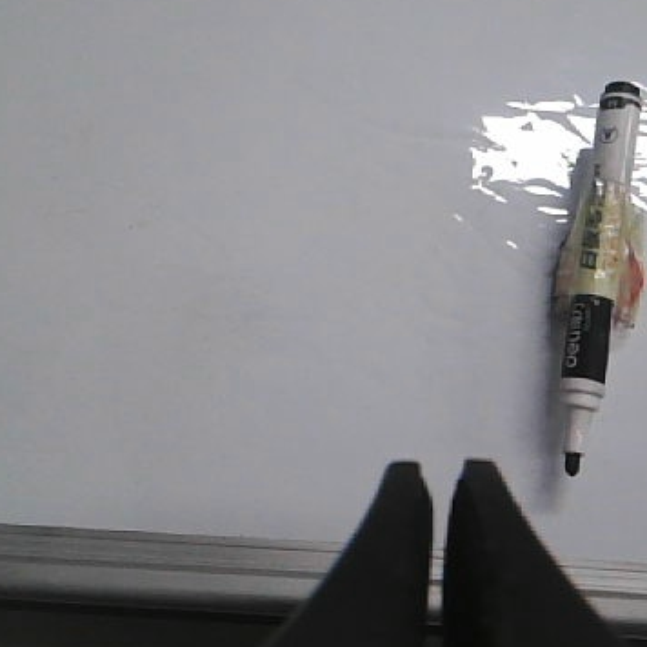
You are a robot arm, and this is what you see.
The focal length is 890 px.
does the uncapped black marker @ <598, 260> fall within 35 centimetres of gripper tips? yes
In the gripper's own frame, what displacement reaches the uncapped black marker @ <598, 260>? 5.3 centimetres right / 2.8 centimetres down / 17.7 centimetres forward
